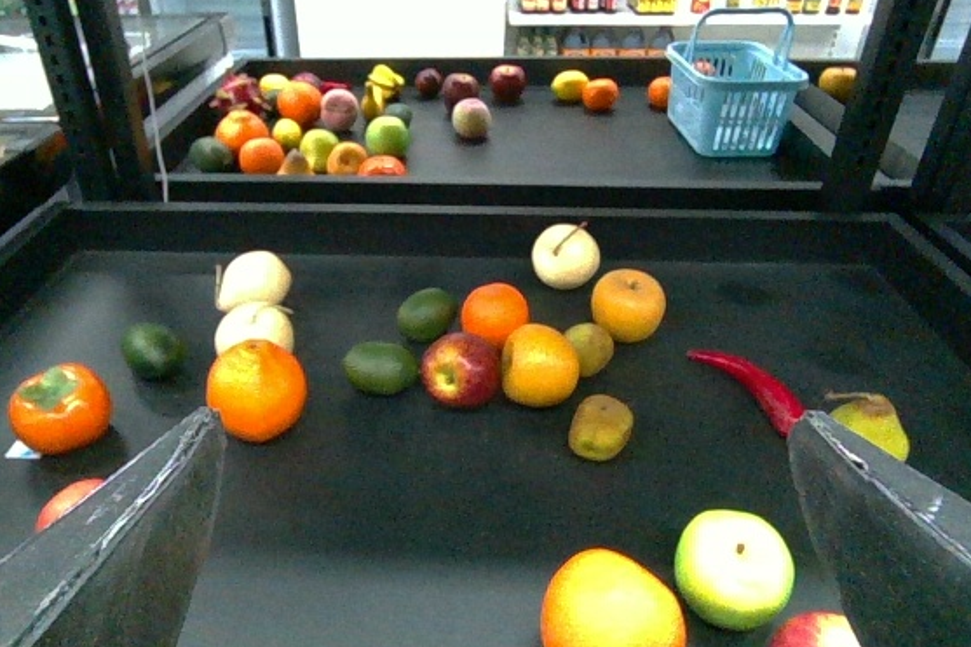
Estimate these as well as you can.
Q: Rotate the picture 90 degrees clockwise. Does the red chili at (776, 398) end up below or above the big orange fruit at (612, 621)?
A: below
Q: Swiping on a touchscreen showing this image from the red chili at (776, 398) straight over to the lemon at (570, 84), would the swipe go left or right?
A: left
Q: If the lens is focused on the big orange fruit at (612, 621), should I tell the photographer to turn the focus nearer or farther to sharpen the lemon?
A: farther
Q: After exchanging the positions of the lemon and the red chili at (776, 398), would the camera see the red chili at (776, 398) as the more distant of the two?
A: yes
